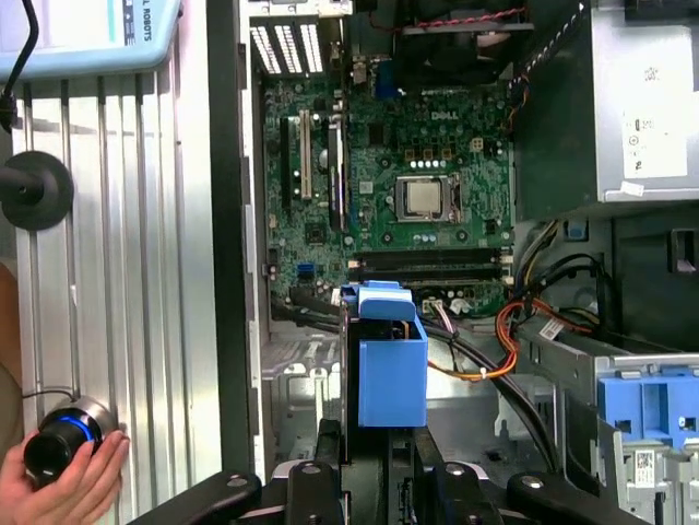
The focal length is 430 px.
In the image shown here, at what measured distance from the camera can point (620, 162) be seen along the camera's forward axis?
0.290 metres

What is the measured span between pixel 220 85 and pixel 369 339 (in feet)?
0.728

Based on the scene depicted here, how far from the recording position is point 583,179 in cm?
30.7

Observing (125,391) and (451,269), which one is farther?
(125,391)

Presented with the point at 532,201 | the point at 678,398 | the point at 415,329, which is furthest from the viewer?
the point at 532,201

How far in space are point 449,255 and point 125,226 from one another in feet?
1.108

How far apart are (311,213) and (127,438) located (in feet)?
1.010

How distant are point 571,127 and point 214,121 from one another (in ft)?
0.844

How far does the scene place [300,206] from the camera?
43.0 cm

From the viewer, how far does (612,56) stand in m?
0.290

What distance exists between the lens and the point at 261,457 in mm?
286

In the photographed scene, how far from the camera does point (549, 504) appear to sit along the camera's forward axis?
9.6 cm

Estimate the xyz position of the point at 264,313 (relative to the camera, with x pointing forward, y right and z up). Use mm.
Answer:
(414, -81, -43)

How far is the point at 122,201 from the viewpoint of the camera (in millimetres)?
452

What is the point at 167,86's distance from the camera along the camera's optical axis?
1.479 ft

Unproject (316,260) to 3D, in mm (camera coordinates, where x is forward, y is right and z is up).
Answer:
(432, -34, 7)

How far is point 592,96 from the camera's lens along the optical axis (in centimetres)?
29.1

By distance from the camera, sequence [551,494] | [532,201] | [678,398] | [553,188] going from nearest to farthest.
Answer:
[551,494], [678,398], [553,188], [532,201]

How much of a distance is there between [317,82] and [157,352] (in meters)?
0.324

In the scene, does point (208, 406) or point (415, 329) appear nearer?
point (415, 329)

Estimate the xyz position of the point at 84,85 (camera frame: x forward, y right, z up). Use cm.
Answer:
(45.1, -28.0, 19.2)

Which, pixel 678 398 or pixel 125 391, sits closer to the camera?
pixel 678 398

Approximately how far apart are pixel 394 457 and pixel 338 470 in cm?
2.5
